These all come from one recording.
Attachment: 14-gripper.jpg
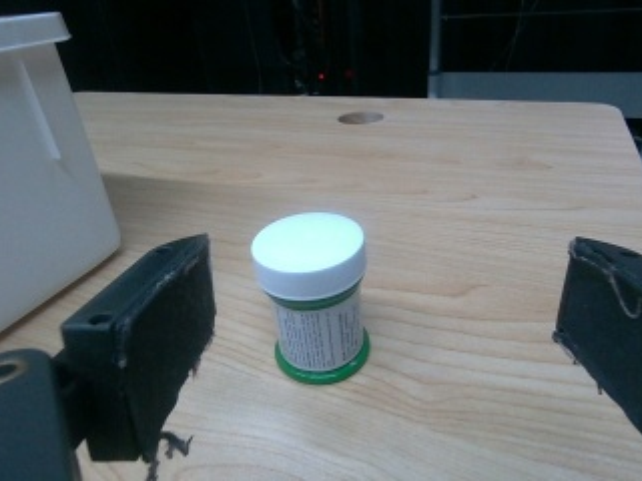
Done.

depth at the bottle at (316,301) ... 14.8 cm
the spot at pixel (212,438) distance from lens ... 15.4 cm
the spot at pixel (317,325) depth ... 15.6 cm
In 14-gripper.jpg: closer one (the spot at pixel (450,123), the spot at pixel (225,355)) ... the spot at pixel (225,355)
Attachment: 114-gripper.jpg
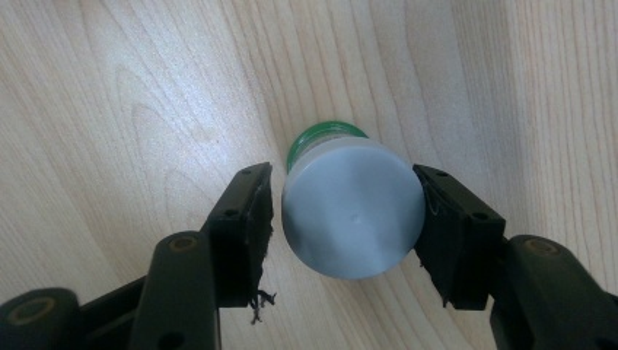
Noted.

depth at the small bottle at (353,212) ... 7.7 cm
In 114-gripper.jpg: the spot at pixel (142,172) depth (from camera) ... 13.7 cm
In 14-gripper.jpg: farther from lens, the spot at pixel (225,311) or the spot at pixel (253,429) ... the spot at pixel (225,311)
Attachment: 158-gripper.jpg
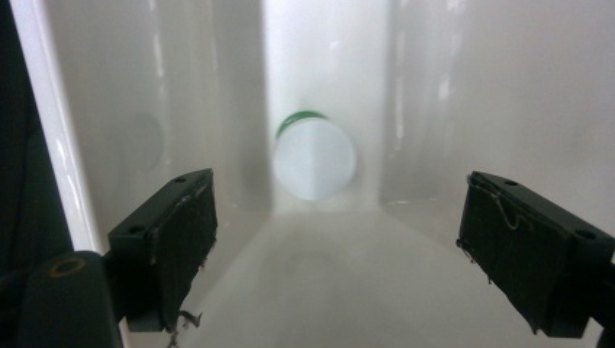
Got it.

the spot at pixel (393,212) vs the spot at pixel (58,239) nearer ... the spot at pixel (393,212)
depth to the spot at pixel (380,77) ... 19.9 cm
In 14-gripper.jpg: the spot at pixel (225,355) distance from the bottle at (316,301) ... 6.1 cm
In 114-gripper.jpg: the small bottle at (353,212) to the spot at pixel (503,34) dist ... 10.7 cm
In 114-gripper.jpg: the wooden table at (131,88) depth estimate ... 12.6 cm
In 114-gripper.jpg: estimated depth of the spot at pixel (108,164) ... 13.5 cm
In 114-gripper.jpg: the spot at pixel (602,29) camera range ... 12.9 cm
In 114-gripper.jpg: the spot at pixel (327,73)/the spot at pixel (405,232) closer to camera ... the spot at pixel (405,232)
